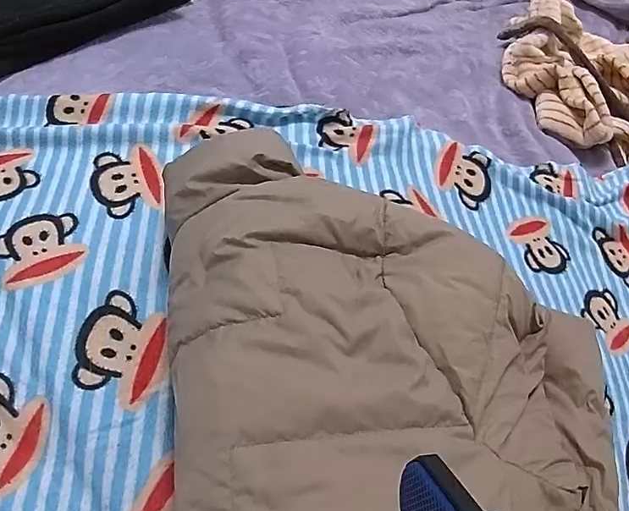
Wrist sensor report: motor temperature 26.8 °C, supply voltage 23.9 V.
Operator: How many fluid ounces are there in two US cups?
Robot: 16 US fluid ounces
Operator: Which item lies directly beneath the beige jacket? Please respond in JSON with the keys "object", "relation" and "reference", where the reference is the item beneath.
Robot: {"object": "beige jacket", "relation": "on", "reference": "blue and white striped blanket with monkey faces"}
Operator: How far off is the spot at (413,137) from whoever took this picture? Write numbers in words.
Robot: Six hundred millimetres.
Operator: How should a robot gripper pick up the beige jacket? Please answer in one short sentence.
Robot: Grasp a thick fold of the fabric gently but securely, and lift slowly so that it does not slip or unfold.
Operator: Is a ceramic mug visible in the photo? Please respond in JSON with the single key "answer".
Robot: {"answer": "no"}
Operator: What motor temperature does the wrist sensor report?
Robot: 26.8 °C
